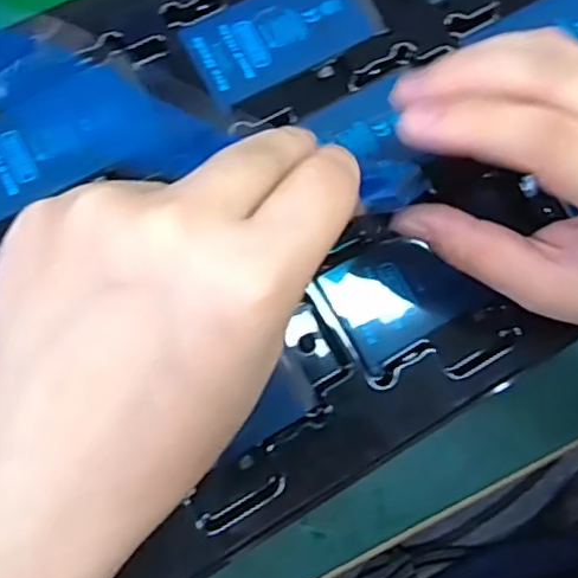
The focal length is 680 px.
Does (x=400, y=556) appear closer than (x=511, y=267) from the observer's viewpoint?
No

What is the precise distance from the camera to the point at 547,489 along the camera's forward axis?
0.43 metres

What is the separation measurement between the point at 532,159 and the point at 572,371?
21.4 centimetres

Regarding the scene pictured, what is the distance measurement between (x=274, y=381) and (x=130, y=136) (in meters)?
0.12

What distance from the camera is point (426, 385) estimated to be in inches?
10.68

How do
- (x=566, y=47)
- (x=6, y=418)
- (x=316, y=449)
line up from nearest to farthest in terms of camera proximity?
(x=6, y=418) < (x=566, y=47) < (x=316, y=449)

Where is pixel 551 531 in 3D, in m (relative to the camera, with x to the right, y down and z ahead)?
(0.151, 0.137, 0.403)

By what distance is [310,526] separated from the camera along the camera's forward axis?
357 mm

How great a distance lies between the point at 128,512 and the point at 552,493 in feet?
1.07

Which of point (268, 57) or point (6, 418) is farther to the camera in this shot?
point (268, 57)

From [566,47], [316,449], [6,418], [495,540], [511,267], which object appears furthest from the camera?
[495,540]

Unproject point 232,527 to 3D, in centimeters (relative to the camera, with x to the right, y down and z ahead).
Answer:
(-2.0, 8.5, 25.9)

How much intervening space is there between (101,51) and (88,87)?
16mm

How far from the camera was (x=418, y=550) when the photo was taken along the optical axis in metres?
0.44

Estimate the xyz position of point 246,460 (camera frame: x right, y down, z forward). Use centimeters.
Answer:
(-1.5, 6.4, 26.8)

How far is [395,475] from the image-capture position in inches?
14.38

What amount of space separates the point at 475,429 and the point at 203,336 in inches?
9.83

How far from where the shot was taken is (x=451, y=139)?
0.637 feet

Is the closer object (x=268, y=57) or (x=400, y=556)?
(x=268, y=57)

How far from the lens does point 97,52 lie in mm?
281

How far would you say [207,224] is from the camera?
6.32 inches

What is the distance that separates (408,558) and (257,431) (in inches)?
8.69

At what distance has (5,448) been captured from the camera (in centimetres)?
17.3
